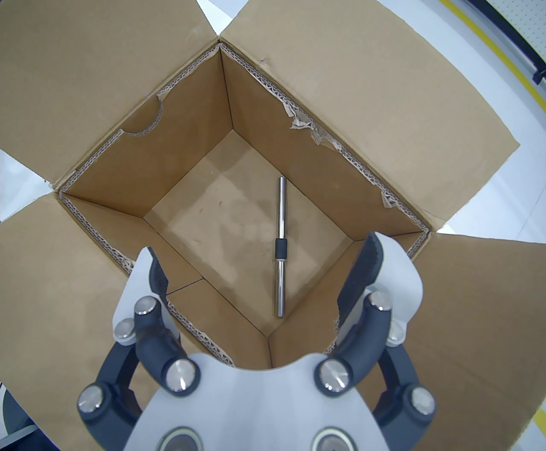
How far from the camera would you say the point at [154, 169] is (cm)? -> 27.4 cm.
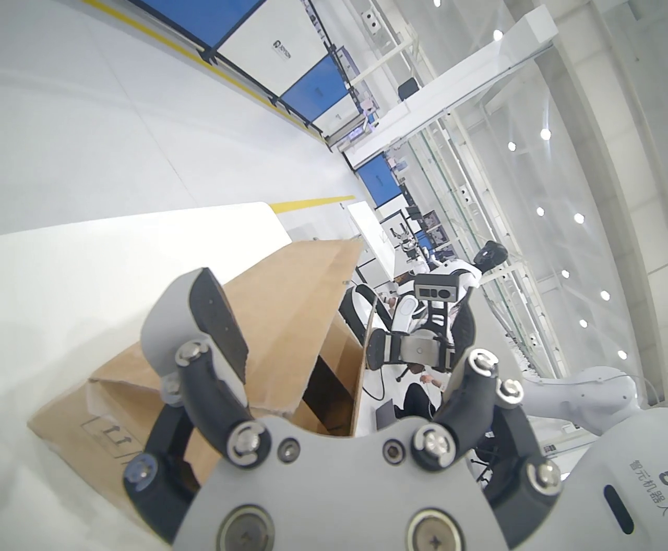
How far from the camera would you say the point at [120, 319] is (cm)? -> 28.3 cm.
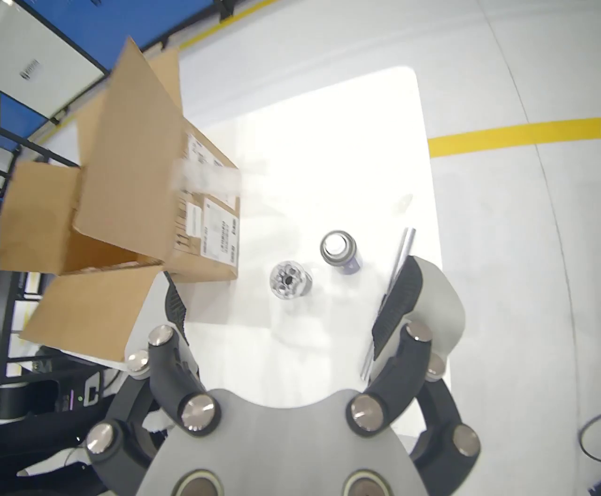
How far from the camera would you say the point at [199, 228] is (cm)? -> 35.3 cm.
